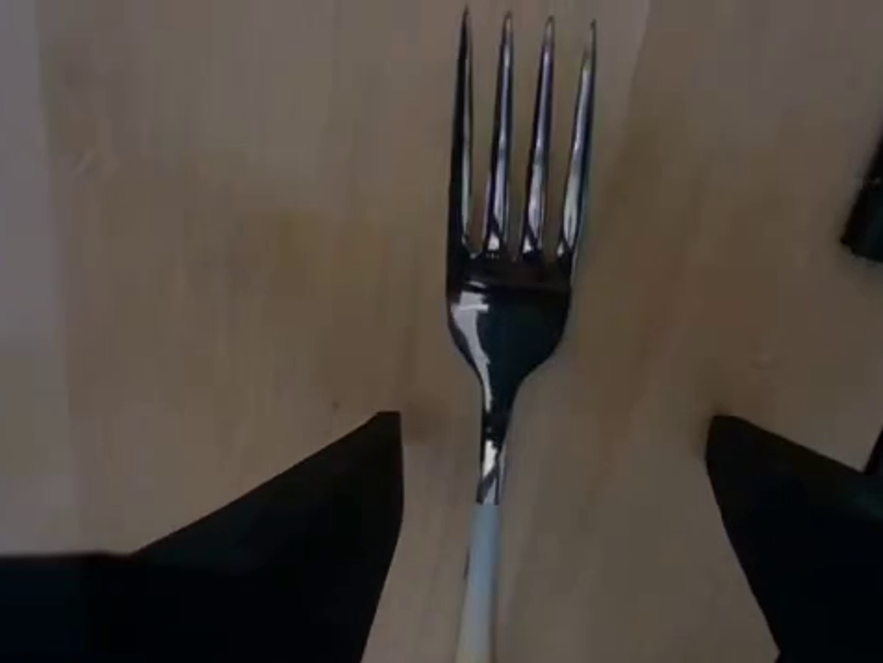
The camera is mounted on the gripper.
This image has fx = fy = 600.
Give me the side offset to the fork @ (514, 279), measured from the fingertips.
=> Left by 10 millimetres
